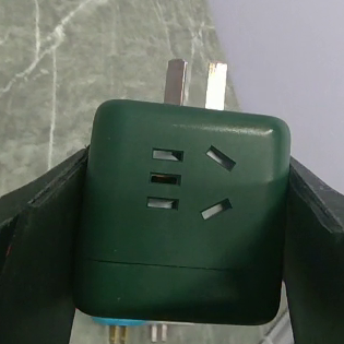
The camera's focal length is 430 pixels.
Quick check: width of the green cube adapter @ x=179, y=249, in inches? 2.1 in
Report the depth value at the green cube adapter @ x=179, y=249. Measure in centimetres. 10.9 cm
